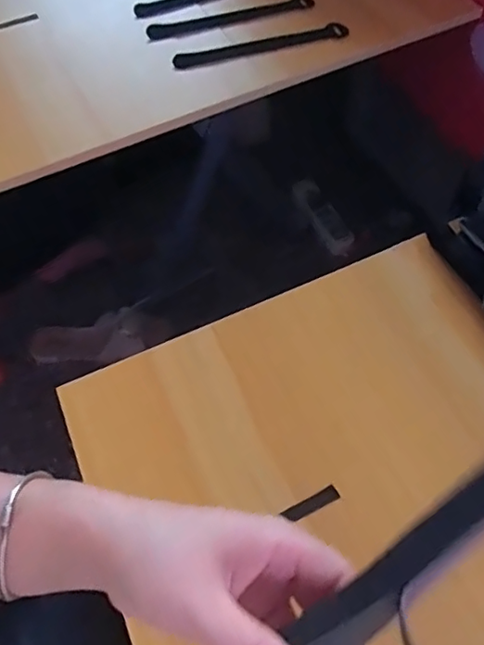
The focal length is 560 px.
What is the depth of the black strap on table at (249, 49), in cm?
60.4
